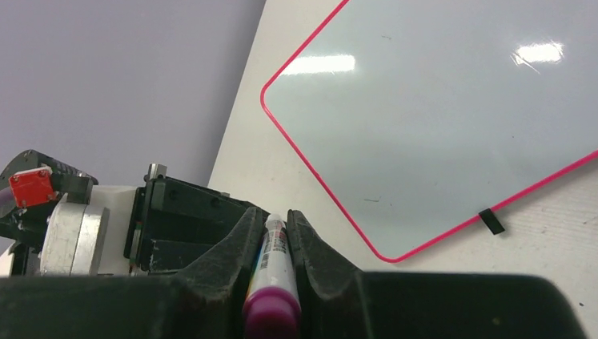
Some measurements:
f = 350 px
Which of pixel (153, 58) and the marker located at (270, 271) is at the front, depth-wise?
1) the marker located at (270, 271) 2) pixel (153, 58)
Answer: 1
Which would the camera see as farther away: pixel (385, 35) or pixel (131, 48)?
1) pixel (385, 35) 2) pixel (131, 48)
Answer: 2
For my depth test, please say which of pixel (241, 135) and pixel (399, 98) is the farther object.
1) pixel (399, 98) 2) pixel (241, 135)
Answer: 2
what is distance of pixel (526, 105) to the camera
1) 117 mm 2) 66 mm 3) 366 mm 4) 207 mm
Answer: 3
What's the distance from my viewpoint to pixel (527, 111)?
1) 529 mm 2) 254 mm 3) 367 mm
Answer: 3
